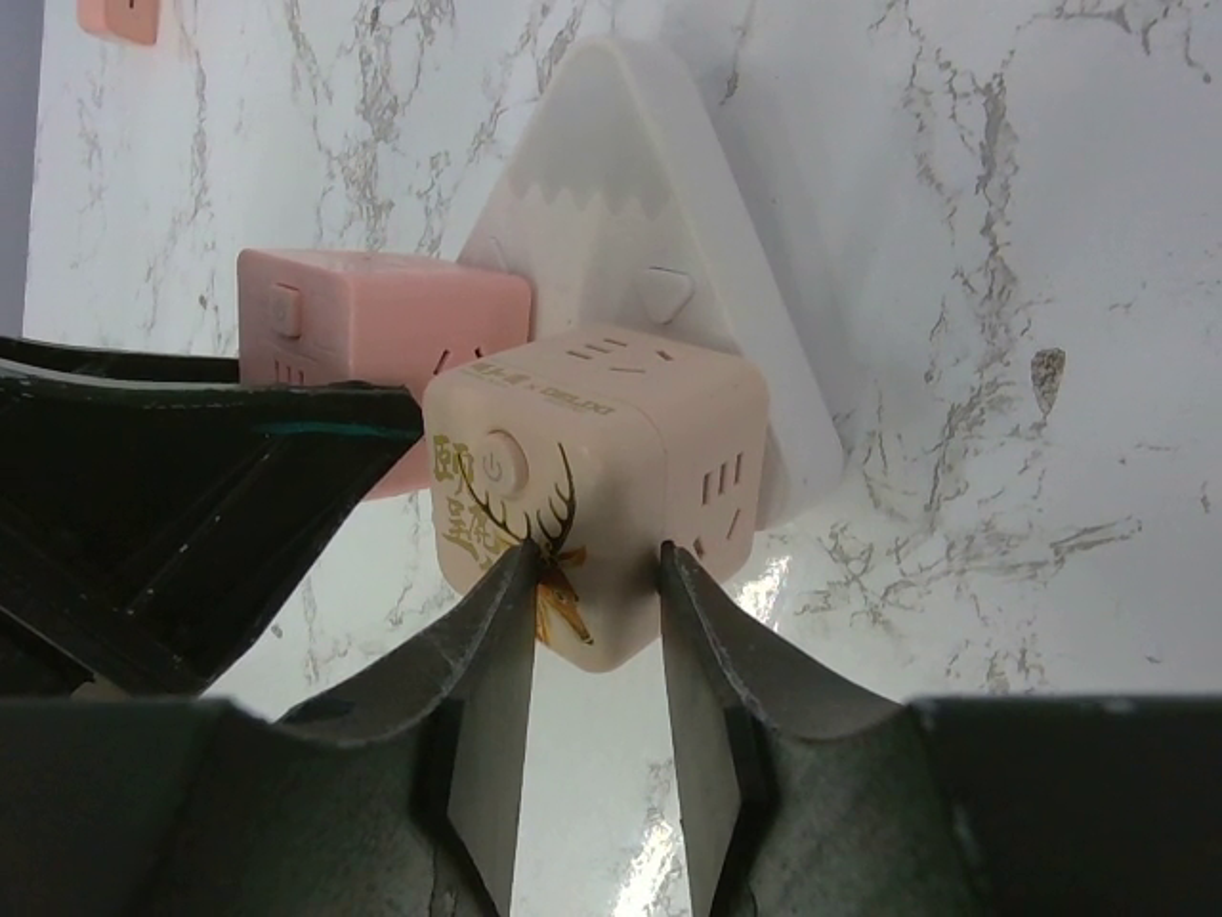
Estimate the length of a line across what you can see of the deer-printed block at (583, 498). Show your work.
Physical size ≈ 7.4 cm
Endpoints: (434, 498), (757, 498)
Size in the image = 757 - 434 = 323 px
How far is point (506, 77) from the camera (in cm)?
27.3
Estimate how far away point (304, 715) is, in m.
0.07
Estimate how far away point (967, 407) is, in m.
0.19
